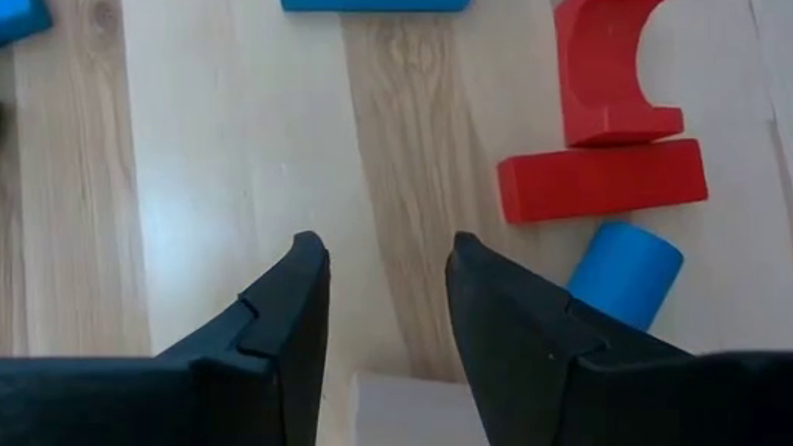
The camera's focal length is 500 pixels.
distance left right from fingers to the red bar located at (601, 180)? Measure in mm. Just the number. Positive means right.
87
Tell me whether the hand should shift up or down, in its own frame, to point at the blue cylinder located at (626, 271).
down
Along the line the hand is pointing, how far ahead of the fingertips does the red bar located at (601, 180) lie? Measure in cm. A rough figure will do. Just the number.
8
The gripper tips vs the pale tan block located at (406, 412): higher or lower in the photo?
higher
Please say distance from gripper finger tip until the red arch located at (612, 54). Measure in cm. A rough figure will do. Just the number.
14
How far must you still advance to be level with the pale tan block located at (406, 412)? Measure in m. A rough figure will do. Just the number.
0.05
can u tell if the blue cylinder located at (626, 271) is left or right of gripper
right
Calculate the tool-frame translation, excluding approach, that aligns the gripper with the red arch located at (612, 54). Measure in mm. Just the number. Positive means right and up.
[97, 33]
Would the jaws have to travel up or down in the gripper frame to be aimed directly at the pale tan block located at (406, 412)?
down
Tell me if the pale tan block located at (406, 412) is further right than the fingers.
yes
